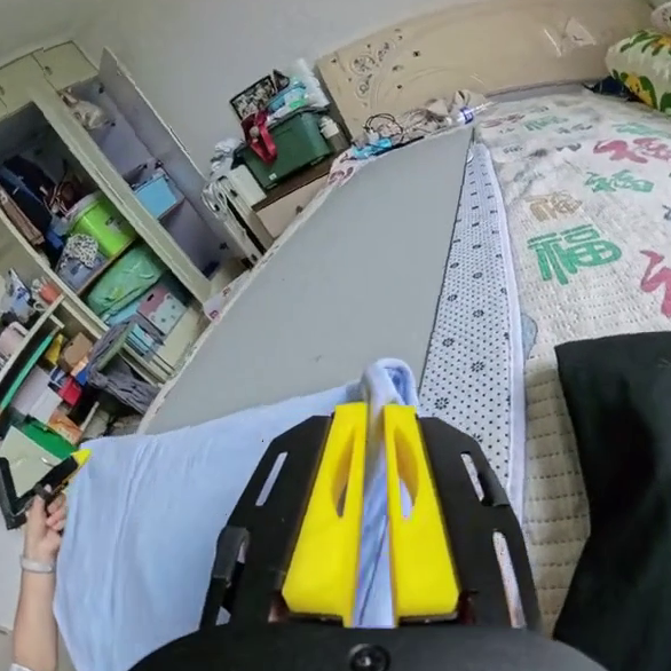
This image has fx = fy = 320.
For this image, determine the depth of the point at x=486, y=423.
Around 0.23 meters.

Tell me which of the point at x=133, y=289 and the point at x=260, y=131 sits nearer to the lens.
The point at x=260, y=131.

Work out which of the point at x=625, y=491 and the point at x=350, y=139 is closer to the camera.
The point at x=625, y=491.

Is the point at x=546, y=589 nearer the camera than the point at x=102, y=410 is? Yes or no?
Yes.

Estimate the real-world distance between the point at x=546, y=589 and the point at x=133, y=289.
Around 2.98 meters.

